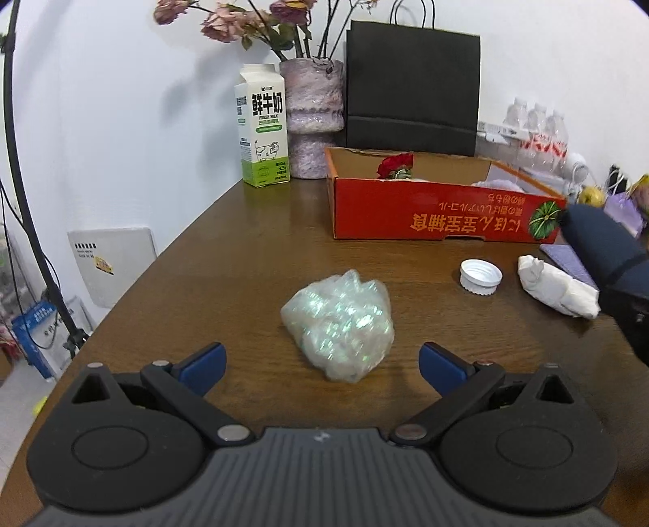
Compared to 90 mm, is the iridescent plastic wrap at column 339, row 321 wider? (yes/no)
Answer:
no
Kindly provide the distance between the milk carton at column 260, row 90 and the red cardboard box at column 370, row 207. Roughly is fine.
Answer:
314 mm
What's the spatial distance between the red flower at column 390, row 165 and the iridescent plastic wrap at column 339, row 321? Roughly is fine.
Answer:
269 mm
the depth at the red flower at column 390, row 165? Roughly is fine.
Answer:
357 mm
